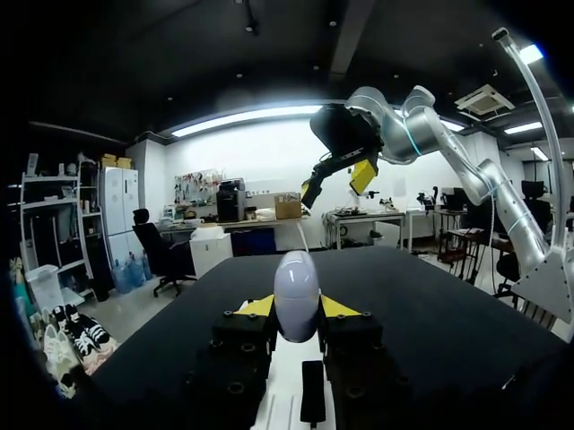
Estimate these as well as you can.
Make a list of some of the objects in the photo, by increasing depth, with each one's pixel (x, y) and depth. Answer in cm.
black office chair: [168, 260], 177.9 cm
white cabinet: [207, 253], 206.4 cm
blue water bottle: [148, 275], 220.7 cm
cardboard box: [287, 205], 253.1 cm
black coffee machine: [230, 196], 263.2 cm
pegboard with tools: [199, 188], 310.6 cm

